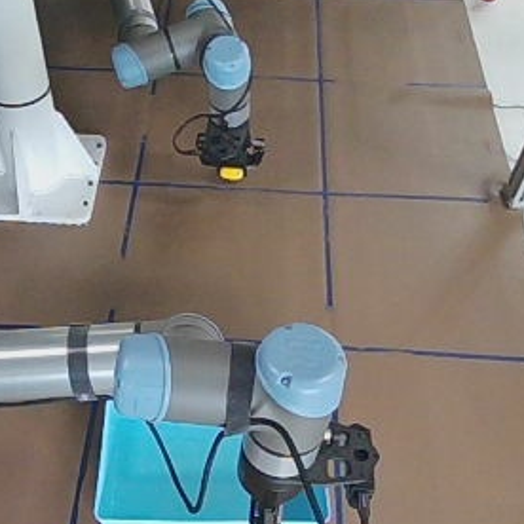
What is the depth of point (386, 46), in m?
1.784
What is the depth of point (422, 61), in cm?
174.7
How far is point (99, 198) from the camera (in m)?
1.447
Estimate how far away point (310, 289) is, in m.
1.315
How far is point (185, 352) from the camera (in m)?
0.590
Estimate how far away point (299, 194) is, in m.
1.464
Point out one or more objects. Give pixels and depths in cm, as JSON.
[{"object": "turquoise plastic bin", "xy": [158, 483], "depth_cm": 107.3}]
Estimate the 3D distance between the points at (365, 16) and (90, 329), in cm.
154.3
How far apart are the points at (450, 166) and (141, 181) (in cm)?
67.0
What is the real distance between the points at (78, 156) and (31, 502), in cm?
73.3
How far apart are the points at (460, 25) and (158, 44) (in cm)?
103.6
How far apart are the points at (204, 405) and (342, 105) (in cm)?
127.3
